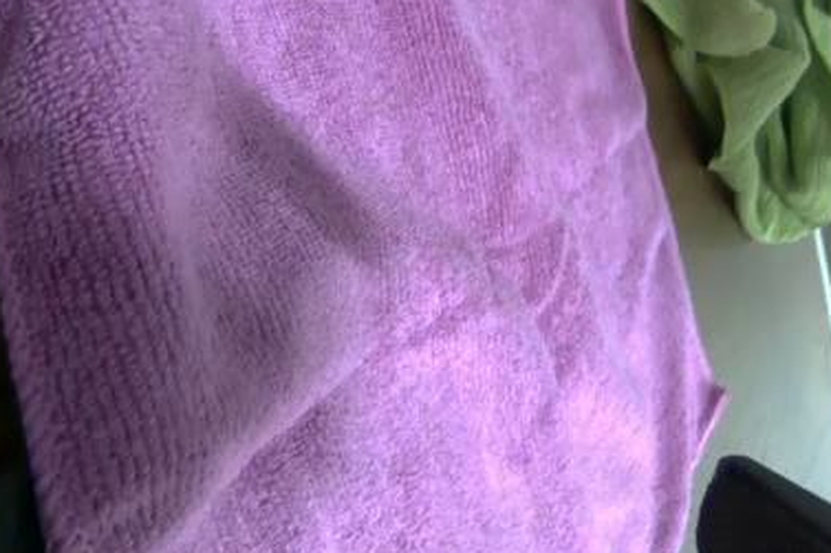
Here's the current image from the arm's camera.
<question>How far left/right must the TCP travel to sit in line with the green towel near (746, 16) (metres)? A rough figure will do.</question>
<answer>right 0.19</answer>
<question>Check whether the cloth near (369, 393) sits less than 0.1 metres away from the jaw tips.</question>
<answer>Yes</answer>
<question>Estimate depth: the green towel. (Unit: metres) A rough figure will do.</question>
<answer>0.35</answer>
<question>Looking at the wrist feed, should the fingers be moved up or down to point at the green towel?</question>
<answer>up</answer>
